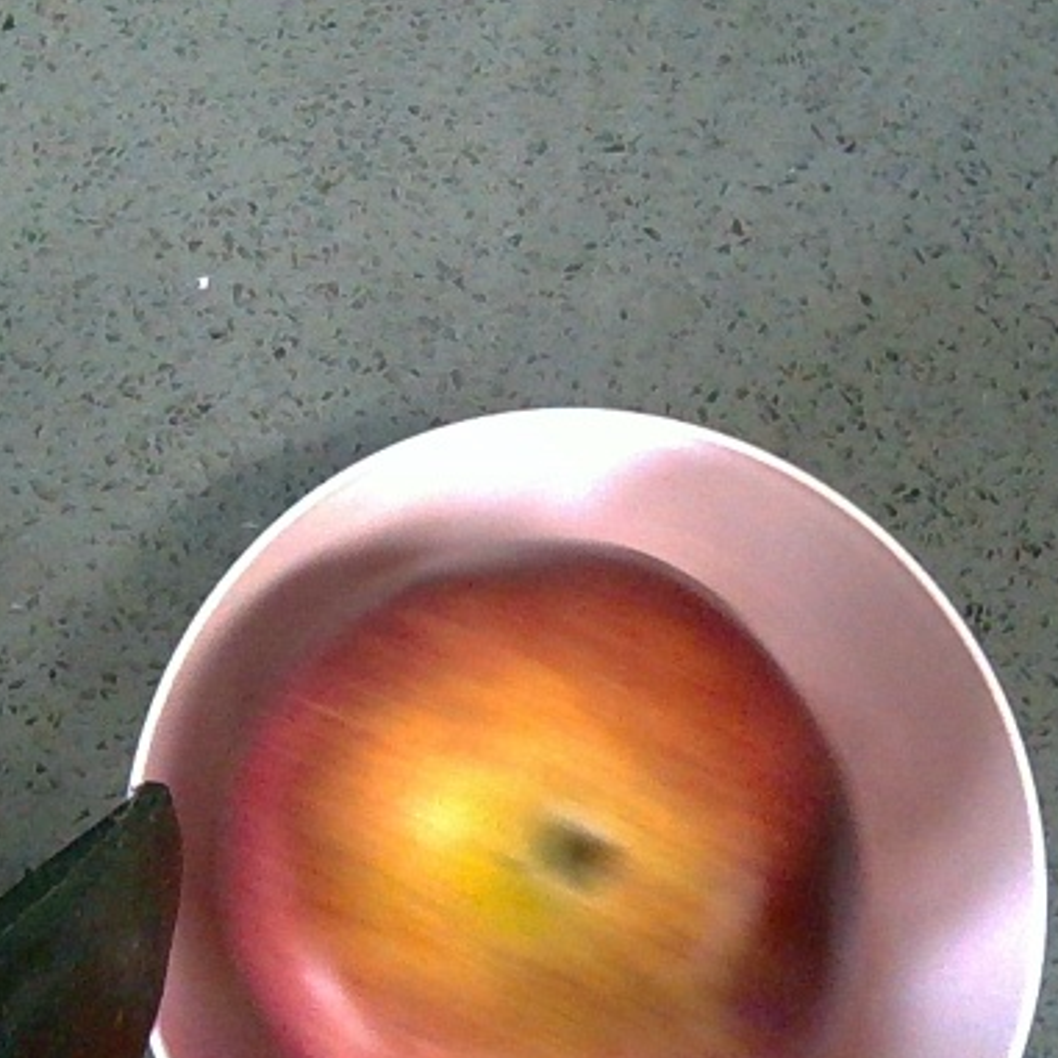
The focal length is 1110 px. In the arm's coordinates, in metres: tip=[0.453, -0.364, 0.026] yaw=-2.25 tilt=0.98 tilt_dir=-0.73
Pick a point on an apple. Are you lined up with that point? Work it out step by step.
Apple: at (537, 803)
Going straight down, the gripper lands at: (596, 852)
Gap right in the image ≈ -0.005 m
Gap up in the image ≈ 0.005 m
Image right, in the arm's axes = (cos(yaw), sin(yaw)) = (cos(-2.25), sin(-2.25)) = (-0.628, -0.778)
Image up, in the arm's axes = (-sin(yaw), cos(yaw)) = (0.778, -0.628)
Move = gap right × image right + gap up × image up = -0.005 × (-0.628, -0.778) + 0.005 × (0.778, -0.628) = (0.007, 0.001) m
New position = tip + move = (0.453, -0.364) + (0.007, 0.001) = (0.460, -0.363) m
Length of the move = √(0.007² + 0.001²) = 0.007 m
Lined up (within 0.02 m)? 0.007 < 0.02, so yes
